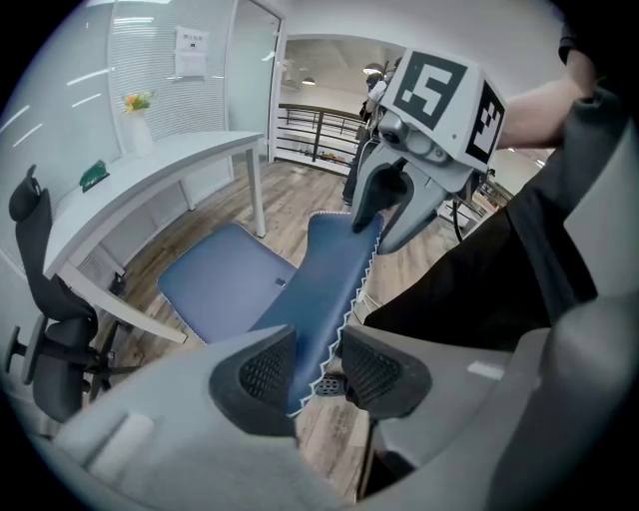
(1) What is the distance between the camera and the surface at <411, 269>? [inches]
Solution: 48.1
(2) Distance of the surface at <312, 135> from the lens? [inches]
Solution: 85.5
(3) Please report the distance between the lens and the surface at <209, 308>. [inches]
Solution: 15.6
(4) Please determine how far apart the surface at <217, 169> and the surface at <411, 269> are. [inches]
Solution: 92.6
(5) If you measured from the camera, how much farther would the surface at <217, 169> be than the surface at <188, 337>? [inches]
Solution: 32.8
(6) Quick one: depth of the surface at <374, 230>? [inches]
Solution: 6.9
